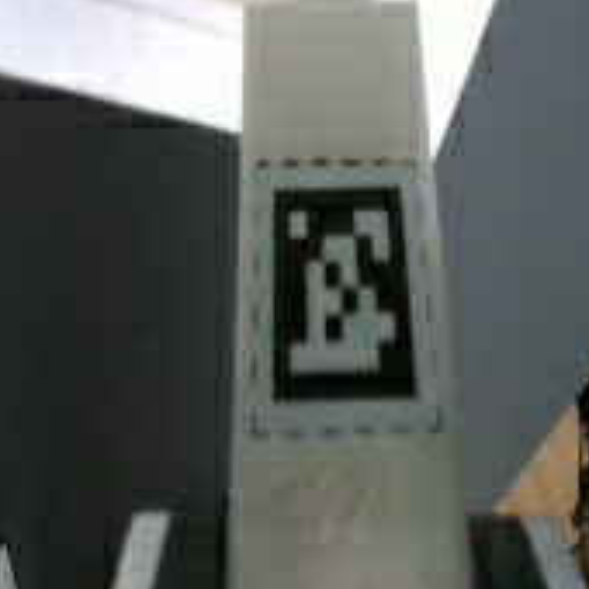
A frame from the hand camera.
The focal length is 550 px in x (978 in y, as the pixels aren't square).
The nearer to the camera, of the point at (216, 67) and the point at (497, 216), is the point at (216, 67).
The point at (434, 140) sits 176mm from the camera.
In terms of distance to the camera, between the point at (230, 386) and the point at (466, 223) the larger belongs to the point at (230, 386).
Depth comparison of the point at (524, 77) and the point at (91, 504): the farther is the point at (91, 504).
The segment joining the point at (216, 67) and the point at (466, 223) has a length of 125mm.
